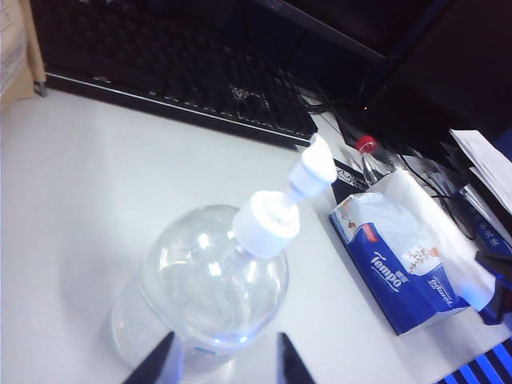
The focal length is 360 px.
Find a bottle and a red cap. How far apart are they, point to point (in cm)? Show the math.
Bottle: pixel (210, 283), depth: about 18.4 cm
Red cap: pixel (366, 139), depth: about 61.1 cm
Gap in the image plane: about 24.2 cm
Depth gap = 61.1 - 18.4 = 42.7 cm
Straight-line distance = sqrt(gap in the image plane^2 + depth gap^2) = sqrt(24.2^2 + 42.7^2) = 49.1 cm
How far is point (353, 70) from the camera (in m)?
0.736
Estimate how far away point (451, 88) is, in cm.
66.8
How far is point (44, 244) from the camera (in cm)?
24.0
